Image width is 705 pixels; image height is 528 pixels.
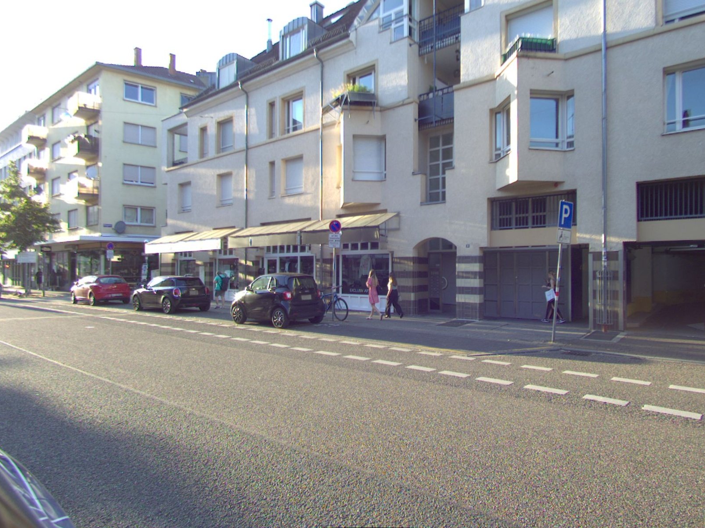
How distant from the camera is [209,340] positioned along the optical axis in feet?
33.7

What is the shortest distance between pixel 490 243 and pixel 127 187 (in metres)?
30.0

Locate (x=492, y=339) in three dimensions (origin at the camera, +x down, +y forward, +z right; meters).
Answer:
(1.78, 10.47, 3.39)

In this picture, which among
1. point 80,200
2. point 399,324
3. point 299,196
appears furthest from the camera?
point 80,200

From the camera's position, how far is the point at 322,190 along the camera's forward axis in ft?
59.3

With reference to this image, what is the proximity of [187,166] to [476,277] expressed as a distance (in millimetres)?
18442

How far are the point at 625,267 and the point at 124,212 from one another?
33.9 metres

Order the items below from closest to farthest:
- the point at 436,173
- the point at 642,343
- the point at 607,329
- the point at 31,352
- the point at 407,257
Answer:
the point at 31,352
the point at 642,343
the point at 607,329
the point at 407,257
the point at 436,173

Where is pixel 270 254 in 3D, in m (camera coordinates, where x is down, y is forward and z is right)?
(-0.43, 20.77, -3.83)

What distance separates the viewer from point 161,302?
1703 cm

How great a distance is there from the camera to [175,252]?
23.4 m

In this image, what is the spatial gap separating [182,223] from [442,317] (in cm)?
1707

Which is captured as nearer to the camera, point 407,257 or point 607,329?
point 607,329

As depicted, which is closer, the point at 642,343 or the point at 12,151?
the point at 642,343

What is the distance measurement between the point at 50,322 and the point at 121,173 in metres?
23.1

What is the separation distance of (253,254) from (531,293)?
12733 millimetres

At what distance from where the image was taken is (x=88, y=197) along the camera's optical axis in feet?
108

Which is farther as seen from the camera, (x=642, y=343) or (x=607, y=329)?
(x=607, y=329)

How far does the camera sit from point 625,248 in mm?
11097

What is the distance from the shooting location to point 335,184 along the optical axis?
699 inches

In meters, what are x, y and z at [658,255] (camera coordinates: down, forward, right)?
(-0.34, 18.04, 12.97)

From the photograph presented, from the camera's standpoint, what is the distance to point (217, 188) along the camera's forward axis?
2342cm

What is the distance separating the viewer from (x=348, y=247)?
17.4 metres
